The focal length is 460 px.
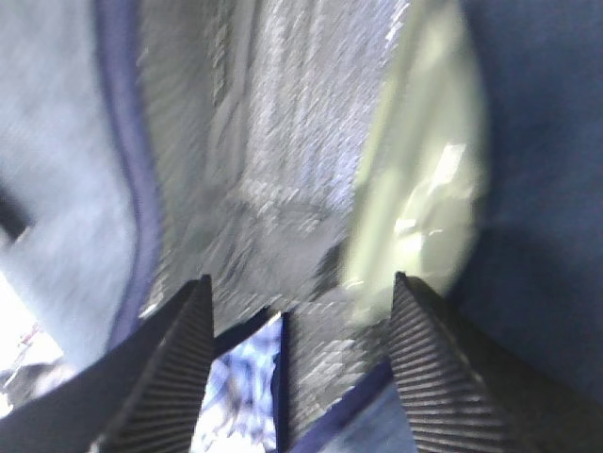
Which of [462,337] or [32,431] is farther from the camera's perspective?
[462,337]

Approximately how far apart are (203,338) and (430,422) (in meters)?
0.052

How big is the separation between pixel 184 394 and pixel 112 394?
0.094 ft

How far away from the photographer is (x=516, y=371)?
7.6 cm

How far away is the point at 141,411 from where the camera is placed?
71 mm

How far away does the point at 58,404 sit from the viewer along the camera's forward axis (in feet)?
0.222

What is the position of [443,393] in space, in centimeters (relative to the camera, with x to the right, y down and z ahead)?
(2.5, 3.3, 8.4)

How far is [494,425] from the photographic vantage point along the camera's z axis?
0.063 metres

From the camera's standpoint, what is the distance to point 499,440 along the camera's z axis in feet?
0.198

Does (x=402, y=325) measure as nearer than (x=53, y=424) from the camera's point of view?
No

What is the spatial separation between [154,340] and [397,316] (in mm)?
57

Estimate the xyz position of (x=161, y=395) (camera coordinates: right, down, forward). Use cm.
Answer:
(-2.5, 3.3, 8.1)

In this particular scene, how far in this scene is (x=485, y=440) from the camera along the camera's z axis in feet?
0.213

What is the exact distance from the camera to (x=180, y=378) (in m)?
0.093

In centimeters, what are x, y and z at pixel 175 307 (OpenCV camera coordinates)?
(-2.7, 2.1, 9.8)

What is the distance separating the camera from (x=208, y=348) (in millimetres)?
113

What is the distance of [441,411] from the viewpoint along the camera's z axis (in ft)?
0.277

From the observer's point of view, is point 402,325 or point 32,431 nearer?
point 32,431

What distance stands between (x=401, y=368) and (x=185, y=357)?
0.165 feet
